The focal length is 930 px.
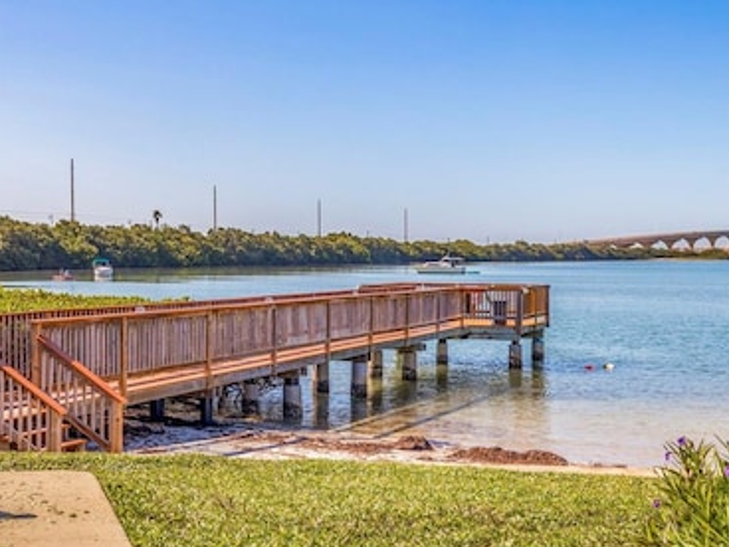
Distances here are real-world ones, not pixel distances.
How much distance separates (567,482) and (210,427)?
871 cm

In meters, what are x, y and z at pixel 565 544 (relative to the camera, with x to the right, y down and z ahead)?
(1.15, 1.55, 5.46)

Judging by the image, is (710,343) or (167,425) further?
(710,343)

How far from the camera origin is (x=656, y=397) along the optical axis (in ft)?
75.8

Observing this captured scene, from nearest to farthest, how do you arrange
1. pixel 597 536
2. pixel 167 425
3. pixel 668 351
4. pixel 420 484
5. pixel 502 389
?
1. pixel 597 536
2. pixel 420 484
3. pixel 167 425
4. pixel 502 389
5. pixel 668 351

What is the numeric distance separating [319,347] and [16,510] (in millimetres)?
14474

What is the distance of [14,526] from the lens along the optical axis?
17.3 ft

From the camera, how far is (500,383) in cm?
2552

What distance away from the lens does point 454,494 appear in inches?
270

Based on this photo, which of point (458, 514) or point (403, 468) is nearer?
point (458, 514)

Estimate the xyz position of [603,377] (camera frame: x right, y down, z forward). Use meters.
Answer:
(6.73, 2.95, 26.98)

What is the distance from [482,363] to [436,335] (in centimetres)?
571

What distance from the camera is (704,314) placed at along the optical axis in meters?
57.3

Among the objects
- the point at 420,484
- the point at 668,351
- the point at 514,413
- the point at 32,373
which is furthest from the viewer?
the point at 668,351

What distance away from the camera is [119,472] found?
23.5 feet

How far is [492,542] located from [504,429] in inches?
500

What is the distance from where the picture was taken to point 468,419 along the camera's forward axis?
19.3 meters

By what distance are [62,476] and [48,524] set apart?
1280mm

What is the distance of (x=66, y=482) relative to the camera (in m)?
6.40

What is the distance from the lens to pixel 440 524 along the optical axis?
228 inches

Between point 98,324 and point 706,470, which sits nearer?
point 706,470

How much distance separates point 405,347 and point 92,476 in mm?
17644

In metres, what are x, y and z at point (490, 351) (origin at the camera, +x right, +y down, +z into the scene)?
(4.58, 2.88, 34.66)
